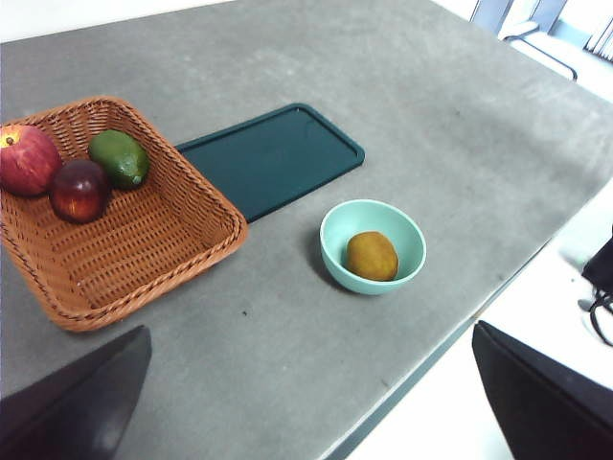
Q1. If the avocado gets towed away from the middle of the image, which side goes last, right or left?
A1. right

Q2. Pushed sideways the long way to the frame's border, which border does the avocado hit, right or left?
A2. right

